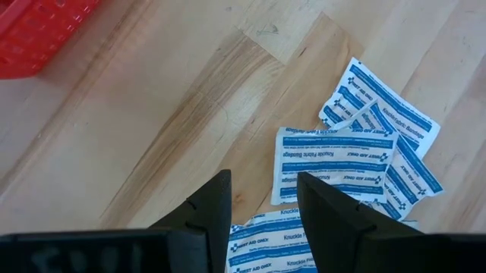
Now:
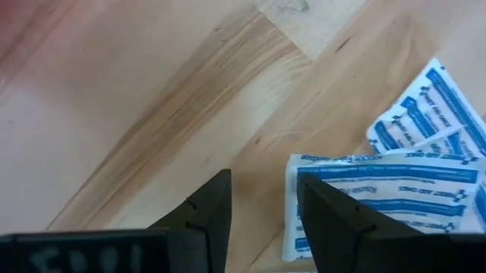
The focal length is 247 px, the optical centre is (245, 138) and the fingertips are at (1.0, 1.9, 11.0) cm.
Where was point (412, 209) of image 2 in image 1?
[356, 168]
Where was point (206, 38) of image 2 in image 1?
[212, 55]
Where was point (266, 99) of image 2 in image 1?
[256, 92]
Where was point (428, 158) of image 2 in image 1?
[365, 133]
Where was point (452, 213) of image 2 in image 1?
[379, 169]
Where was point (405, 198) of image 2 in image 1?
[351, 160]
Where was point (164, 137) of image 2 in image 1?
[189, 125]
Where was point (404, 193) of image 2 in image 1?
[351, 157]
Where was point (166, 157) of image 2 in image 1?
[192, 139]
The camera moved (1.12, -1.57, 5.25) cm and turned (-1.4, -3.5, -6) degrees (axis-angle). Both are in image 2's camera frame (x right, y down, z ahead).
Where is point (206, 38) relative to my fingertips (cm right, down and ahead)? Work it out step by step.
Match in image 1: (212, 55)
Lens distortion: small
Without the rotation = (212, 55) rotated by (1.4, 3.5, 6) degrees = (236, 46)
Disparity in x = 236 - 206 = 30 px
Pixels from centre = 236 - 245 = -9 px
Depth = (focal length * move right - pixels from centre * move ahead) / disparity = (247 * 1.12 - (-9) * 5.25) / 30 = (276.64 - (-47.25)) / 30 = 323.89 / 30 = 10.8 cm
Right of the camera = (x - centre x) * depth / focal length = (206 - 245) * 10.8 / 247 = -1.7 cm
Down from the camera = (y - centre y) * depth / focal length = (38 - 138) * 10.8 / 247 = -4.4 cm
From the fingertips = (right, down, depth) - fingertips = (-1.7, -4.4, 10.8) - (1.0, 1.9, 11.0) = (-2.7, -6.3, -0.2) cm
Between the fingers? no
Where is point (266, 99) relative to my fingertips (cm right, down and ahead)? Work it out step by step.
Match in image 1: (256, 92)
Lens distortion: small
Without the rotation = (256, 92) rotated by (1.4, 3.5, 6) degrees = (276, 88)
Disparity in y = 88 - 99 = -11 px
Pixels from centre = 88 - 138 = -50 px
Depth = (focal length * move down - pixels from centre * move ahead) / disparity = (247 * (-1.57) - (-50) * 5.25) / (-11) = (-387.79 - (-262.5)) / (-11) = -125.29 / (-11) = 11.4 cm
Right of the camera = (x - centre x) * depth / focal length = (266 - 245) * 11.4 / 247 = 1.0 cm
Down from the camera = (y - centre y) * depth / focal length = (99 - 138) * 11.4 / 247 = -1.8 cm
From the fingertips = (right, down, depth) - fingertips = (1.0, -1.8, 11.4) - (1.0, 1.9, 11.0) = (0.0, -3.7, 0.4) cm
Between the fingers? no
